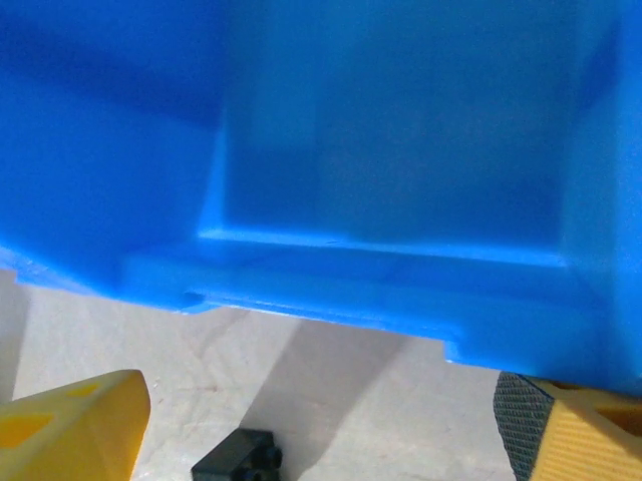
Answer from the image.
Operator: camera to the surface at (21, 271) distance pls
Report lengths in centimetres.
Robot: 10.1 cm
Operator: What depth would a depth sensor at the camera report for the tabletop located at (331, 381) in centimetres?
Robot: 15.8 cm
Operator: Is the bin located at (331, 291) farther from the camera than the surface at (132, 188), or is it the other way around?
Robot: the surface at (132, 188)
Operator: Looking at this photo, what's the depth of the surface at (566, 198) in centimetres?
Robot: 11.8 cm
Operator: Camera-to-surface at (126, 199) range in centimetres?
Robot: 11.6 cm
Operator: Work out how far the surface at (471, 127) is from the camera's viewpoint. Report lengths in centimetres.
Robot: 12.8 cm
